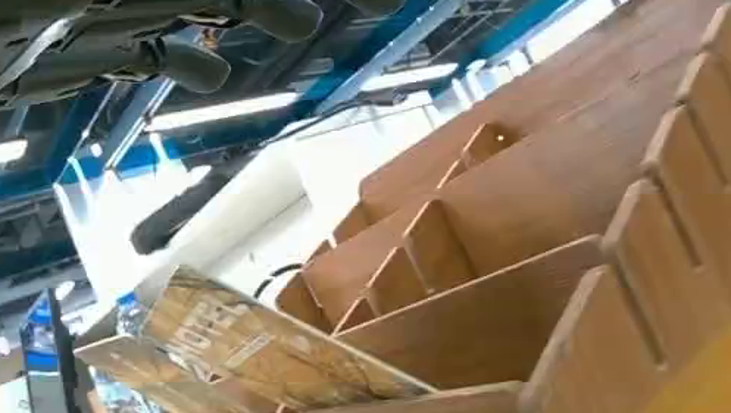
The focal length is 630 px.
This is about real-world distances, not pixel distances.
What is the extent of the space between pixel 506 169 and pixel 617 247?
0.100 m

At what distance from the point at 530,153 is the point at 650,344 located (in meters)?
0.103

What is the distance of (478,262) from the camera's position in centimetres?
23.2

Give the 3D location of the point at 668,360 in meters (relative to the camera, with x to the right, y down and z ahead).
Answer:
(0.053, 0.027, 0.114)

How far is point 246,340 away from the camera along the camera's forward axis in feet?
0.436

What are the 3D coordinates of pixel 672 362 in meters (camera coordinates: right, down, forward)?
(0.054, 0.028, 0.115)

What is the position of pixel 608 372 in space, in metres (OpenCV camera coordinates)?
(0.040, 0.027, 0.105)

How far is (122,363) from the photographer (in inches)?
7.60

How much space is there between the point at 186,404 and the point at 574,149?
0.491ft

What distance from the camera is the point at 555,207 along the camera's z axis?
20.6cm

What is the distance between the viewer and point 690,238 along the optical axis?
0.424 ft

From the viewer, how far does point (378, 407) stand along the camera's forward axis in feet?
0.434

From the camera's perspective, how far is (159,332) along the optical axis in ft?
0.481

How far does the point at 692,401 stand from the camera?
0.114m

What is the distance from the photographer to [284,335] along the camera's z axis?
124 millimetres

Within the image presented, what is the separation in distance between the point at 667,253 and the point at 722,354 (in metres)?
0.022
